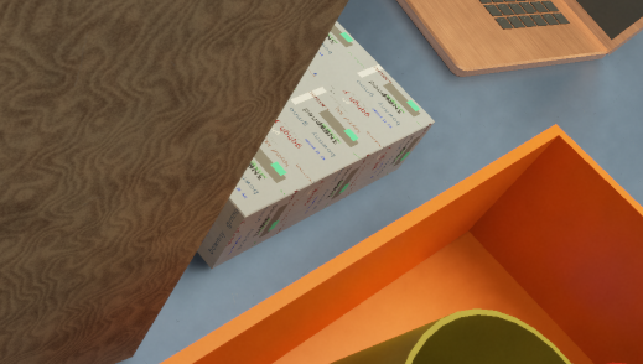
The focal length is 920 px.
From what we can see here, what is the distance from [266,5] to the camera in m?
0.317

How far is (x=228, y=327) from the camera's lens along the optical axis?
0.430 metres

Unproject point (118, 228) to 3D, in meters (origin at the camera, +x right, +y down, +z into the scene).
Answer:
(-0.087, 0.020, 0.388)

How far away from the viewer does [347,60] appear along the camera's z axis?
2.337 ft

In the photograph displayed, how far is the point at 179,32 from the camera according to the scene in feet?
0.980

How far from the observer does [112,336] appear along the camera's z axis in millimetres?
487

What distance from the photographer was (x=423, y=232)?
1.896 feet

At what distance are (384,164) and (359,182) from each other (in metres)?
0.025

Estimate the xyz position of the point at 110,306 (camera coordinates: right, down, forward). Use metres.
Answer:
(-0.105, 0.062, 0.453)

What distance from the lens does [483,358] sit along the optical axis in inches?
20.44

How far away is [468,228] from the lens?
728mm

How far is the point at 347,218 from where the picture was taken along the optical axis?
68.9 cm

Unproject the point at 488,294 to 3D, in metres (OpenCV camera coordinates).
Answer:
(0.124, 0.084, 0.701)
